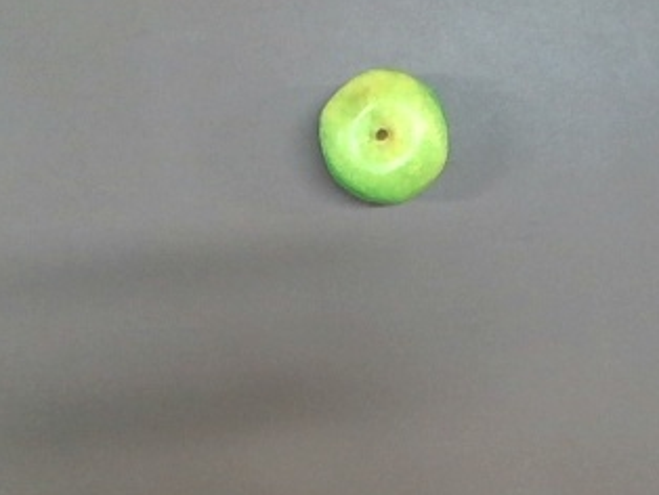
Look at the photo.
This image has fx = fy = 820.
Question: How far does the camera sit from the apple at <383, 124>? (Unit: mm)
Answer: 479 millimetres.

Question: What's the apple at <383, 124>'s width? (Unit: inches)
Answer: 3.0 inches.

